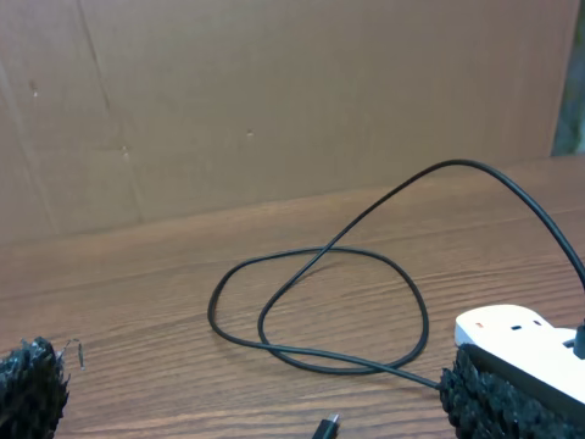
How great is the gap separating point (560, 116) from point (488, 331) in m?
0.58

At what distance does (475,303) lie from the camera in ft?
1.21

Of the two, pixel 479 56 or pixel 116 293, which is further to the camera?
pixel 479 56

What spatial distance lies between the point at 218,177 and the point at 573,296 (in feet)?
1.49

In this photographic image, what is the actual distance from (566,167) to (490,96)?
14.8cm

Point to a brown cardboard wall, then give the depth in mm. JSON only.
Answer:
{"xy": [240, 110], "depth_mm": 568}

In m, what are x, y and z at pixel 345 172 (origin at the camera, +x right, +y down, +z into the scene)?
(0.081, -0.073, 0.625)

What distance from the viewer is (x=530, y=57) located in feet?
1.92

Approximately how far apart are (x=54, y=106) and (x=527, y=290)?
618 mm

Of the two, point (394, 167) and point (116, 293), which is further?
point (394, 167)

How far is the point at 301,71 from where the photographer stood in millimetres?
556

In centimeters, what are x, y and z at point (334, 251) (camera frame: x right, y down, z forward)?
(4.8, 3.8, 47.0)

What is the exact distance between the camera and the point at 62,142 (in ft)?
1.82

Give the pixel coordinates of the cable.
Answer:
[461,164]

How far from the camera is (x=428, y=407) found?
10.98 inches

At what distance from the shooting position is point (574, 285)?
1.229 ft

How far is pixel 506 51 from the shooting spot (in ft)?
1.90

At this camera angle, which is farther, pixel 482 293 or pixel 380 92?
pixel 380 92

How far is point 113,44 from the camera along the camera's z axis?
1.682 feet
